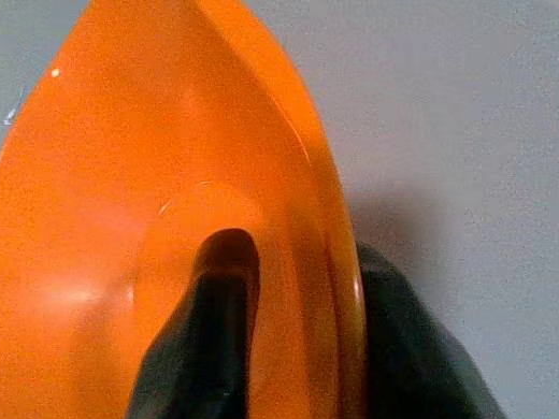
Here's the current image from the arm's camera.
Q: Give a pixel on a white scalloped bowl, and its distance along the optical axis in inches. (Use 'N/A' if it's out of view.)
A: N/A
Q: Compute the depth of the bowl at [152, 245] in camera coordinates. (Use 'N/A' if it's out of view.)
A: 7.0 inches
